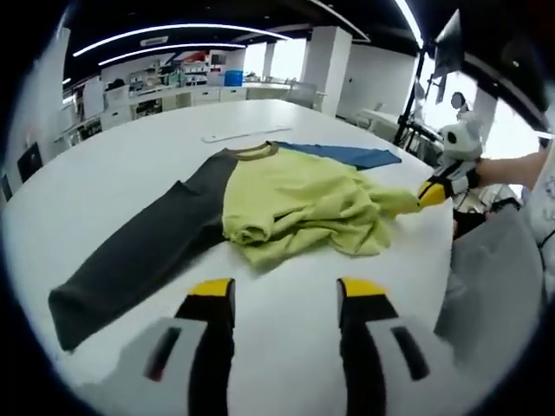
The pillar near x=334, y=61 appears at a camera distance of 320.3 cm.
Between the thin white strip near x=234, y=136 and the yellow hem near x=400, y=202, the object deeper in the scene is the thin white strip.
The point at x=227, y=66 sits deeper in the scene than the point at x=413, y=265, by 454.7 cm.
